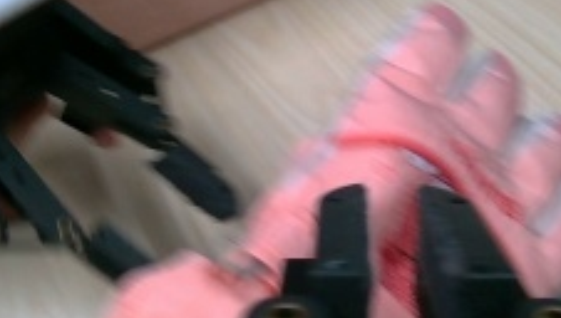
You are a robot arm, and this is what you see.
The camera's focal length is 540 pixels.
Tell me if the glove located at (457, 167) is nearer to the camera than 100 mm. Nope
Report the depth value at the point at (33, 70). About 21.1 cm from the camera.
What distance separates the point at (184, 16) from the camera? Roughly 34.3 cm from the viewpoint.
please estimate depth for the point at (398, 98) Roughly 16.0 cm from the viewpoint.
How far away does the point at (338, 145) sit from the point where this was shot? Its depth is about 14.9 cm.
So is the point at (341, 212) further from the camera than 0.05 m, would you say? Yep
